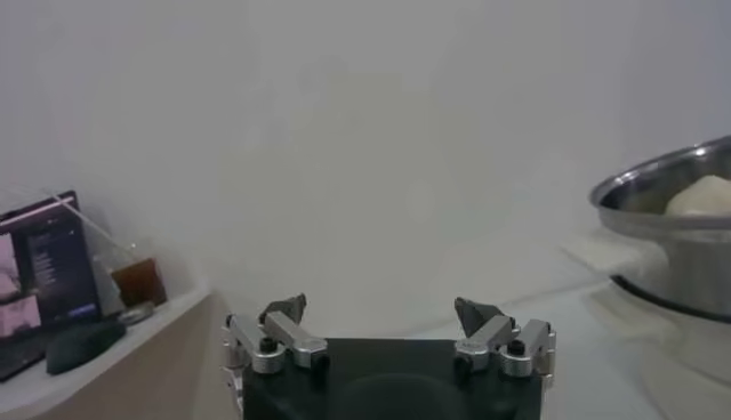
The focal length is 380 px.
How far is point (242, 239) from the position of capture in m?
0.71

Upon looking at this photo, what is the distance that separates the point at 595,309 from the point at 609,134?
0.39 m

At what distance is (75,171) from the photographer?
0.72 meters

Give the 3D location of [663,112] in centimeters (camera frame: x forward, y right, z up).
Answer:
(59.5, 47.4, 15.9)

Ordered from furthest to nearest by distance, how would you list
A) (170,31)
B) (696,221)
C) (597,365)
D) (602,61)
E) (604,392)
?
(170,31)
(602,61)
(597,365)
(604,392)
(696,221)

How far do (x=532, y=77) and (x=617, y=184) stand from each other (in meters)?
0.28

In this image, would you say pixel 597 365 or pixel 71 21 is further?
pixel 71 21

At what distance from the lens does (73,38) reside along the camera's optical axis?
672 mm

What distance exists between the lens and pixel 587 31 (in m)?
0.59

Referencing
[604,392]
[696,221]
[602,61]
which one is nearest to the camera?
[696,221]

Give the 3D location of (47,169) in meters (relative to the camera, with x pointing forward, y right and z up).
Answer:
(0.720, -0.620, 0.082)

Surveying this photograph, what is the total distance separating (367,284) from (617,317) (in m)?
0.44

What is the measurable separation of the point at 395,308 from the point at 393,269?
2.96 inches

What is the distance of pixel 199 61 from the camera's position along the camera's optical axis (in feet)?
2.16

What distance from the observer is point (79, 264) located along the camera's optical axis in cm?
70.1

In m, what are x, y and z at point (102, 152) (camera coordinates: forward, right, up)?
(0.705, -0.502, 0.112)

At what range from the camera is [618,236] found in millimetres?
307

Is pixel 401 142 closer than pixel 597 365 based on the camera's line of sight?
No

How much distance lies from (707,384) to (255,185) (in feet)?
2.10

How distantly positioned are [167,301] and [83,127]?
14.32 inches

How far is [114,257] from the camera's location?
2.146 feet

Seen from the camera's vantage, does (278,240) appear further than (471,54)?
Yes

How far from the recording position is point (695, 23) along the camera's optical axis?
571 millimetres
